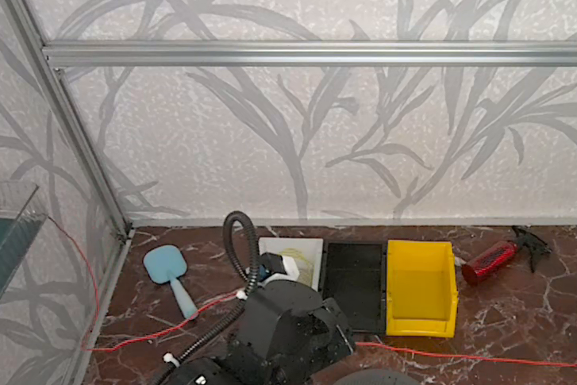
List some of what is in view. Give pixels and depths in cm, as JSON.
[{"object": "red black spray bottle", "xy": [484, 260], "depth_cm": 112.7}]
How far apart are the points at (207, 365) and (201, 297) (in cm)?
60.9
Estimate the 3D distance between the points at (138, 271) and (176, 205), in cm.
17.1
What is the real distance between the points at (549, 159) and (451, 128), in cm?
21.8
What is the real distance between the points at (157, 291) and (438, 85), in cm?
65.6
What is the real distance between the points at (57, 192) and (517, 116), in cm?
85.1
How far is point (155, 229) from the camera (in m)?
1.241
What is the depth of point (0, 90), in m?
0.893
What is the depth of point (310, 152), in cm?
115.0
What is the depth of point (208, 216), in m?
1.270
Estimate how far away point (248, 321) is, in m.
0.538
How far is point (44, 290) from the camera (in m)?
1.009
